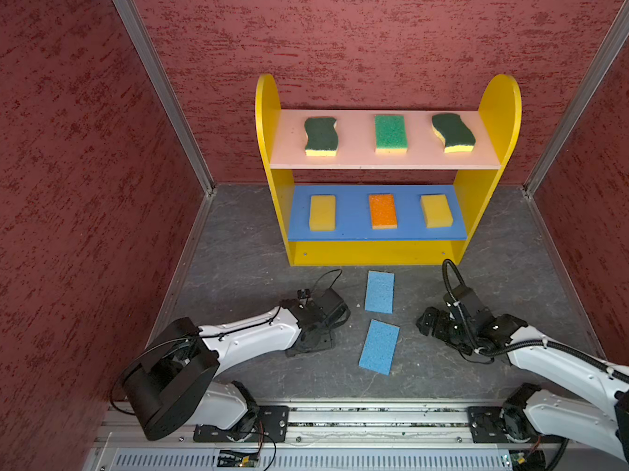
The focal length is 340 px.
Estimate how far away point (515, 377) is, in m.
0.827
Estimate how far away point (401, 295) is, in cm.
97.0
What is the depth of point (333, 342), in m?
0.806
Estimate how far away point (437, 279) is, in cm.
100.9
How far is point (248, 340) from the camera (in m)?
0.514
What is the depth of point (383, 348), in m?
0.856
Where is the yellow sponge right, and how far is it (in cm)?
(438, 213), 93.7 cm
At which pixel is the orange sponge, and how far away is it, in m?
(383, 213), 0.943 m
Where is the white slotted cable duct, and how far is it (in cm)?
(205, 460), 72.2 cm
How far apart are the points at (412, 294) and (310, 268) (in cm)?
31.4
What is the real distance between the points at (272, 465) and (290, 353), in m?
0.220
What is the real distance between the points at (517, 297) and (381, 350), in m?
0.428
